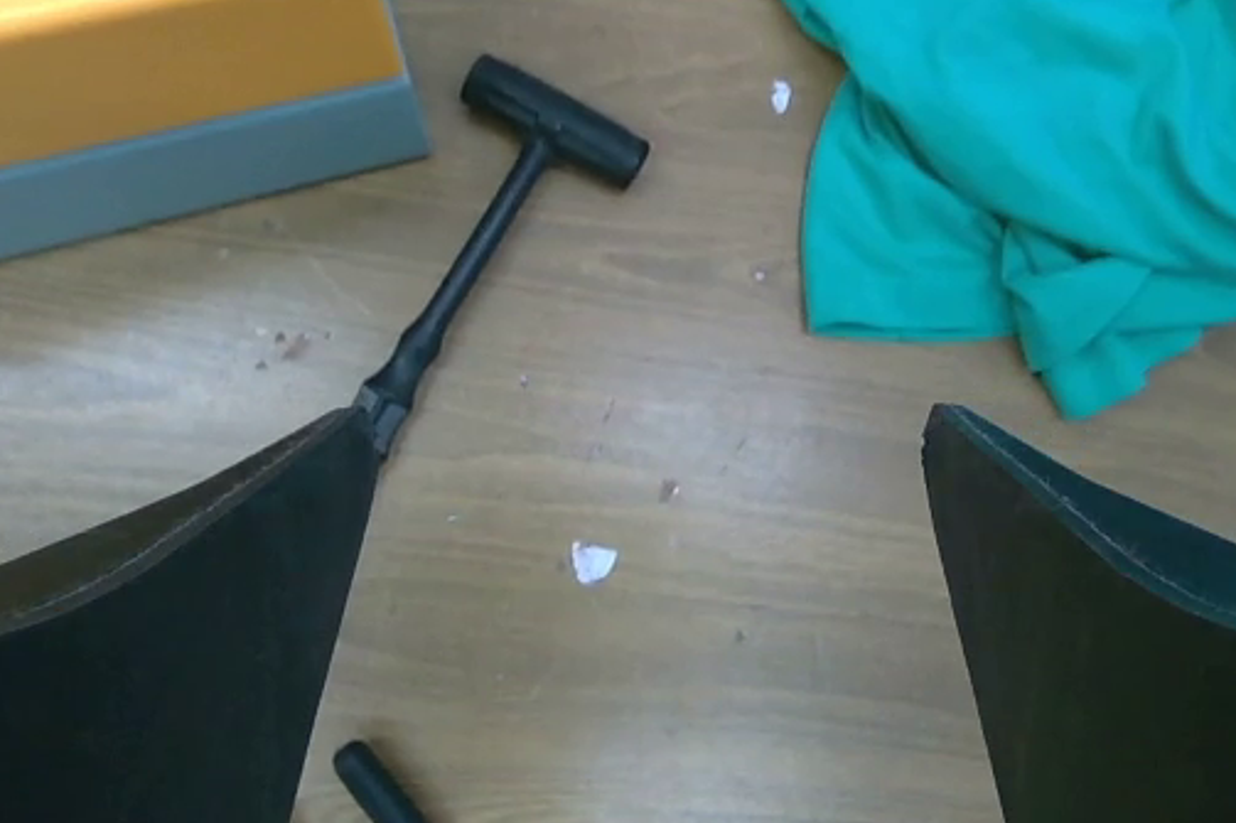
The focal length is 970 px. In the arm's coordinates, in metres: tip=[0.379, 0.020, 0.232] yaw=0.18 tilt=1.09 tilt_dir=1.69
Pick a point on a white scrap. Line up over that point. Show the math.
White scrap: at (593, 558)
Going straight down, the gripper lands at: (592, 480)
Gap right in the picture: about 0.000 m
Gap up in the picture: about -0.028 m
Picture right, in the arm's axes = (cos(yaw), sin(yaw)) = (cos(0.18), sin(0.18)) = (0.984, 0.179)
Picture up, in the arm's axes = (-sin(yaw), cos(yaw)) = (-0.179, 0.984)
Move = gap right * picture right + gap up * picture up = 0.000 * (0.984, 0.179) + (-0.028) * (-0.179, 0.984) = (0.005, -0.028) m
Target = tip + move = (0.379, 0.020) + (0.005, -0.028) = (0.384, -0.008) m
Length of the move = sqrt(0.005^2 + (-0.028)^2) = 0.028 m
Lined up before the move (within 0.02 m)? 0.028 >= 0.02, so no
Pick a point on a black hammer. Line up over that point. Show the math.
Black hammer: at (507, 210)
Going straight down, the gripper lands at: (592, 480)
Gap right in the picture: about -0.034 m
Gap up in the picture: about 0.099 m
Picture right, in the arm's axes = (cos(yaw), sin(yaw)) = (cos(0.18), sin(0.18)) = (0.984, 0.179)
Picture up, in the arm's axes = (-sin(yaw), cos(yaw)) = (-0.179, 0.984)
Move = gap right * picture right + gap up * picture up = -0.034 * (0.984, 0.179) + 0.099 * (-0.179, 0.984) = (-0.051, 0.091) m
Target = tip + move = (0.379, 0.020) + (-0.051, 0.091) = (0.328, 0.111) m
Length of the move = sqrt((-0.051)^2 + 0.091^2) = 0.104 m
Lined up before the move (within 0.02 m)? 0.104 >= 0.02, so no
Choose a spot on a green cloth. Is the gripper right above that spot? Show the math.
Green cloth: at (1050, 28)
Going straight down, the gripper lands at: (592, 480)
Gap right in the picture: about 0.160 m
Gap up in the picture: about 0.158 m
Picture right, in the arm's axes = (cos(yaw), sin(yaw)) = (cos(0.18), sin(0.18)) = (0.984, 0.179)
Picture up, in the arm's axes = (-sin(yaw), cos(yaw)) = (-0.179, 0.984)
Move = gap right * picture right + gap up * picture up = 0.160 * (0.984, 0.179) + 0.158 * (-0.179, 0.984) = (0.129, 0.184) m
Target = tip + move = (0.379, 0.020) + (0.129, 0.184) = (0.508, 0.204) m
Length of the move = sqrt(0.129^2 + 0.184^2) = 0.225 m
Lined up (within 0.02 m)? 0.225 >= 0.02, so no
